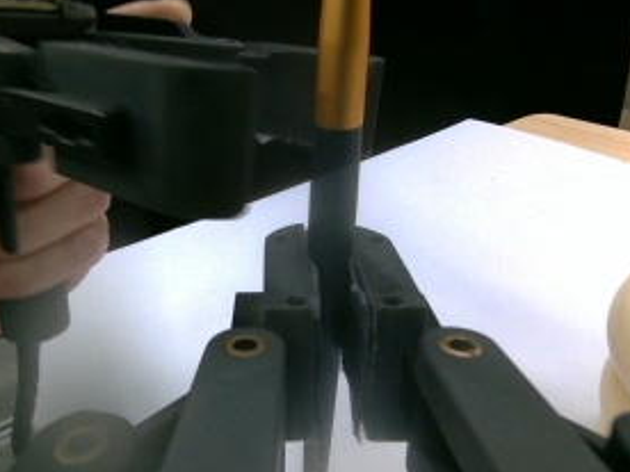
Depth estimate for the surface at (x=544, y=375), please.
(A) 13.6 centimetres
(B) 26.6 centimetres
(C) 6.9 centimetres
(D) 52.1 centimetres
(B) 26.6 centimetres
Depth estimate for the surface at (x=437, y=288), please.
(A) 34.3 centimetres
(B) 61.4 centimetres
(A) 34.3 centimetres
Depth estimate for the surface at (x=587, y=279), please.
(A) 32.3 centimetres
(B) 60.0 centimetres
(A) 32.3 centimetres
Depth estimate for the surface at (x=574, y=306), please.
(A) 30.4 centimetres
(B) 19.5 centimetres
(A) 30.4 centimetres
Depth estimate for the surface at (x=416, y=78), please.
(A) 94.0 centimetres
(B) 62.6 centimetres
(A) 94.0 centimetres
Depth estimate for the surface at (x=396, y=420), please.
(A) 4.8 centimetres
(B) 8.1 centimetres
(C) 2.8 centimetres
(B) 8.1 centimetres
